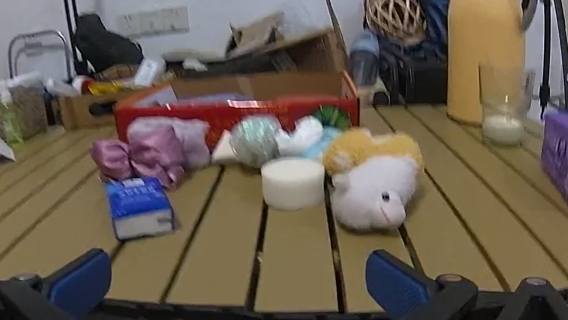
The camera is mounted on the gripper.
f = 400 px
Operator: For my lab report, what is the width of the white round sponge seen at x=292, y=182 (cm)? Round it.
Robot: 6 centimeters
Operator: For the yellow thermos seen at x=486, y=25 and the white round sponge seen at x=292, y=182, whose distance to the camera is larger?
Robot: The yellow thermos
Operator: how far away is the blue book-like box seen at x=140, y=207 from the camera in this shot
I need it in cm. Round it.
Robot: 33 centimeters
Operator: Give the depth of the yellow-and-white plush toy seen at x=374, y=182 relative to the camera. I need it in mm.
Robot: 304 millimeters
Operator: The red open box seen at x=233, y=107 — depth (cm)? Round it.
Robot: 49 centimeters
